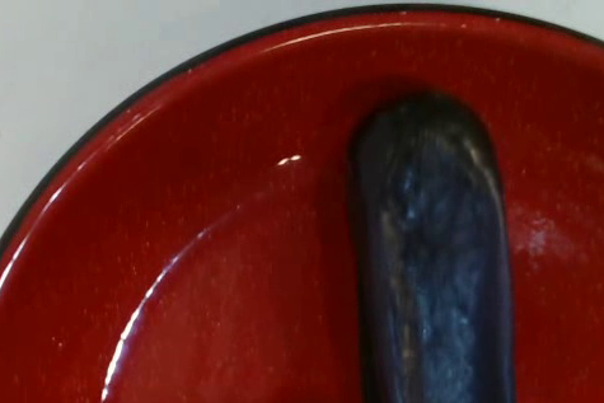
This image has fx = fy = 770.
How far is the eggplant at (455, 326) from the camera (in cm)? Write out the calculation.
Physical size ~ 3.8 cm
Edge pixels: (362, 333), (511, 322)
Size in pixels = sqrt((511 - 362)**2 + (333 - 322)**2) = 149 px
Depth = focal length * physical size / size in pixels = 770 * 3.8 / 149 = 19.6 cm
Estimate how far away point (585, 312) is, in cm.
22.8
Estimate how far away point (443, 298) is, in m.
0.191
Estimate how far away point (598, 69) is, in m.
0.209
